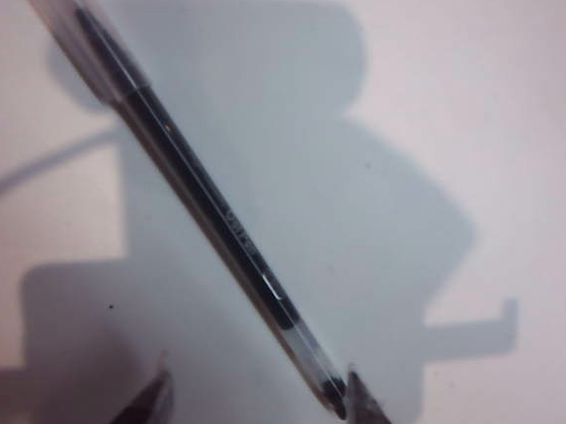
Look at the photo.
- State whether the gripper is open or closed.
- The gripper looks open, with a gap between its two fingertips at the bottom edge.
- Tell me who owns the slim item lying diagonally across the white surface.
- I can't tell who owns it from the photo.
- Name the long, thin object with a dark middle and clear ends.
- It is a pen.
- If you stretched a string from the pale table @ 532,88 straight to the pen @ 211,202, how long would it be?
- The distance is about 10.8 centimetres.
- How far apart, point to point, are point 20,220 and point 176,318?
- Best guess: 5.0 centimetres.
